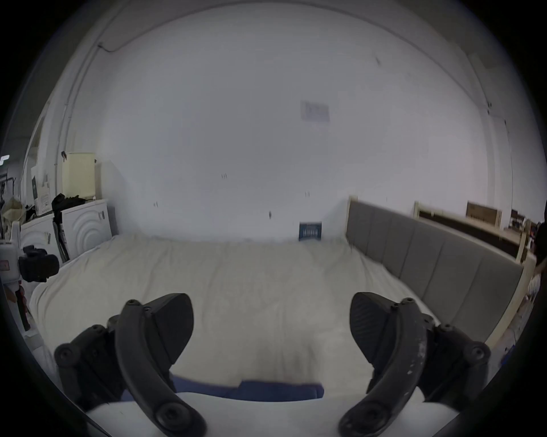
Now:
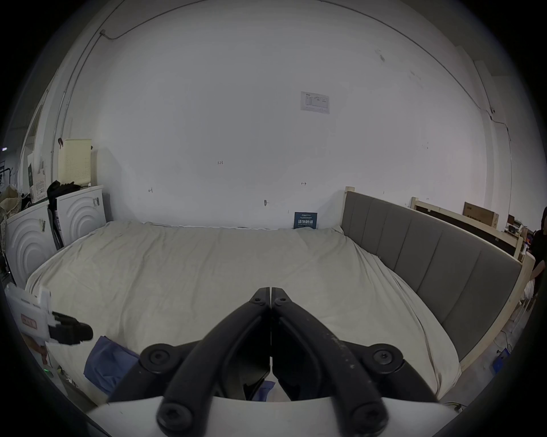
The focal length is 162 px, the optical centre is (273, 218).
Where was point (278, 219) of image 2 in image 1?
[283, 230]
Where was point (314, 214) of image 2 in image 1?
[319, 224]
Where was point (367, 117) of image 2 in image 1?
[367, 124]
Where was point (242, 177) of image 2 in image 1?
[246, 190]
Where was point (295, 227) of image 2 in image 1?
[300, 238]
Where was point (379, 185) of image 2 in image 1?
[381, 192]
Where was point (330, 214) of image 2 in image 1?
[334, 224]
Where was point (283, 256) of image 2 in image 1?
[290, 268]
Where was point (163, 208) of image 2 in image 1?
[169, 222]
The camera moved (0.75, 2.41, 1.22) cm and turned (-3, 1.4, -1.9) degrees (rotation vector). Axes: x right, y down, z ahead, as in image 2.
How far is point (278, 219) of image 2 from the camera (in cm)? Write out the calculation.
In image 1: (283, 230)
Lens distortion: small
With the camera's turn undone = (283, 230) rotated by (3, -1.4, 1.9) degrees = (279, 222)
Disparity in y = 222 - 219 = 3 px, too small to triangulate
Estimated depth ≈ 120.4 cm
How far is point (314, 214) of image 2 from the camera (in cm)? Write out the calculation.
In image 1: (319, 224)
Lens distortion: small
With the camera's turn undone = (319, 224) rotated by (3, -1.4, 1.9) degrees = (315, 217)
Disparity in y = 217 - 214 = 3 px, too small to triangulate
Estimated depth ≈ 120.8 cm
